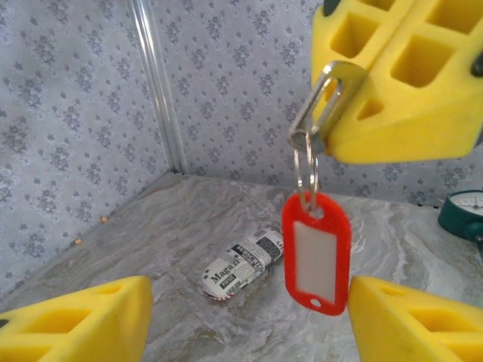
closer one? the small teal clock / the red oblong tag red oblong tag
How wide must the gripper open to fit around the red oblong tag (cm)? 2.0
